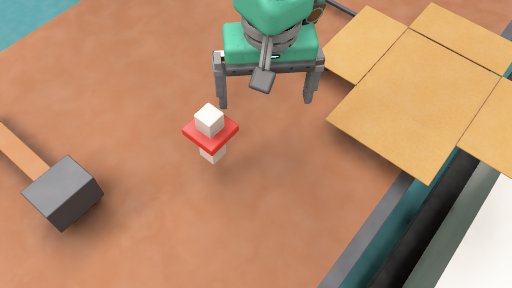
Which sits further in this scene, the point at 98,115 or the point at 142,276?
the point at 98,115

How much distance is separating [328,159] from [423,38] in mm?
303

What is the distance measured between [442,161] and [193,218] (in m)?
0.375

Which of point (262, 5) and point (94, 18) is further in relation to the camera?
point (94, 18)

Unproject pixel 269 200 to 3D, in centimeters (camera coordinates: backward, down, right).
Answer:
(-63.3, 8.3, 2.0)

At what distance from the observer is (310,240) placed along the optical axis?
603 millimetres

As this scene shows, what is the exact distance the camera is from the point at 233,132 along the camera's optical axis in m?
0.573

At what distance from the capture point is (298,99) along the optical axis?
0.733 m

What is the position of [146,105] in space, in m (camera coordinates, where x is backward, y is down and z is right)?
(-0.717, -0.064, -0.183)

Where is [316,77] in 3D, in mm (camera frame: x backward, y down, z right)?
(-568, -88, 80)

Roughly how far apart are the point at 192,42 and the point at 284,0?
39.7cm

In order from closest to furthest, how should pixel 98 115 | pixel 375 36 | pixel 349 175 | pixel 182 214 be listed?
pixel 182 214 < pixel 349 175 < pixel 98 115 < pixel 375 36

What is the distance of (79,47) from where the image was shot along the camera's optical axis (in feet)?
2.564

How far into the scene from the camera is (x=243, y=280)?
57.1 centimetres

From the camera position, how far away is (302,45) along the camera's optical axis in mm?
499

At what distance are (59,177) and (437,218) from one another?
1138 millimetres

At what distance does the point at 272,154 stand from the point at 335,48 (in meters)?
0.229

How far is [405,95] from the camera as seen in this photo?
2.311 feet

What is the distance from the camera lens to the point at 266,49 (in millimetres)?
440

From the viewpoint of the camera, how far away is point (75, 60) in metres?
0.765

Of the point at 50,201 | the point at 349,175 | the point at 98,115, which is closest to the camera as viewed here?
the point at 50,201

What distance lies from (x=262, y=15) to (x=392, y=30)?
0.429m

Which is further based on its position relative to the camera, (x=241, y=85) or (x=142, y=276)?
(x=241, y=85)
